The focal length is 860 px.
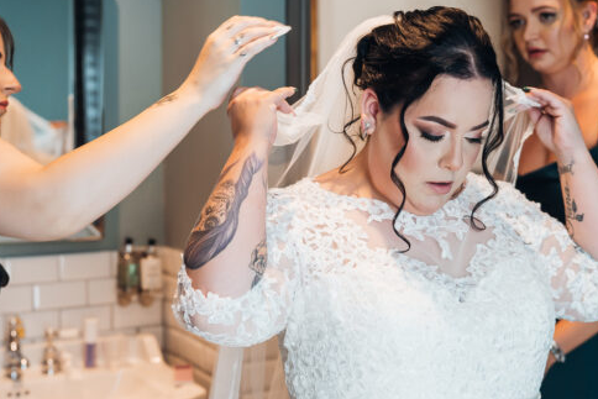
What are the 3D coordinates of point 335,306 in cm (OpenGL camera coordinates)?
(6, -17, -131)

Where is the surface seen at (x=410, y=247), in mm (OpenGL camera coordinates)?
(185, -80, -1424)

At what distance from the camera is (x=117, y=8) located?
2.88 meters

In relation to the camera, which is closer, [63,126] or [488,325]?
[488,325]

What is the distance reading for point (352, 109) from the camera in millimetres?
1644

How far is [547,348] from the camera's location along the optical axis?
147cm

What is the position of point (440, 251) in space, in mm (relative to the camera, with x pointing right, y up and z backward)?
(239, -88, -1453)

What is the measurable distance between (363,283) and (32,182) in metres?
0.52

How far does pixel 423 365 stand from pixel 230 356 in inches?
15.5

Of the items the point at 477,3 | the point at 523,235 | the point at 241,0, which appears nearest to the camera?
the point at 523,235

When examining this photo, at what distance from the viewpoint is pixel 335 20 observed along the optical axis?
3.38 metres

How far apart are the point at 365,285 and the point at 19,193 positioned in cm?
54

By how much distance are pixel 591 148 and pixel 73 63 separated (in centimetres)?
163

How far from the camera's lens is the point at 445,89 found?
4.50 feet

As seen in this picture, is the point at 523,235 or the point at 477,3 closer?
the point at 523,235

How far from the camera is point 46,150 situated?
2.75 m

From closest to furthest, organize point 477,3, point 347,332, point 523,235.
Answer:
point 347,332 < point 523,235 < point 477,3

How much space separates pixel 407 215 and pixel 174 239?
152 cm

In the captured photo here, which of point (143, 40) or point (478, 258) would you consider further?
point (143, 40)

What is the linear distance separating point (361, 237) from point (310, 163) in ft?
1.23

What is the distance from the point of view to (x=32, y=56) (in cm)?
274

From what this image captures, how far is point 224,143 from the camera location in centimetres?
247

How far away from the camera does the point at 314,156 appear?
1.71 m
